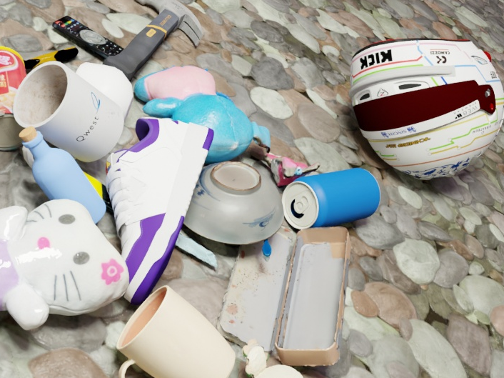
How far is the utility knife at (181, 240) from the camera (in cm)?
80.9
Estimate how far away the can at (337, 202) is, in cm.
96.9
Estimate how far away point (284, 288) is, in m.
0.80
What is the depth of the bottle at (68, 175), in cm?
72.6
